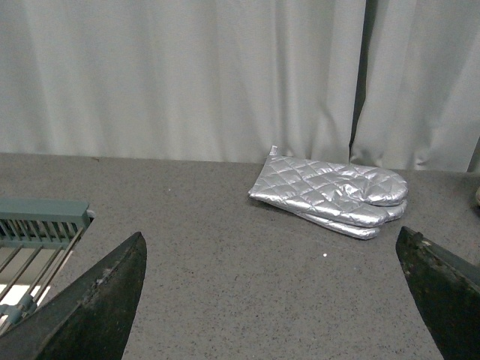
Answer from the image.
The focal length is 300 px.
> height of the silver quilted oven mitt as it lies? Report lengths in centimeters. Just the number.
4.9
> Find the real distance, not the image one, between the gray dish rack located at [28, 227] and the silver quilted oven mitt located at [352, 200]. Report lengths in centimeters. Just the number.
54.6
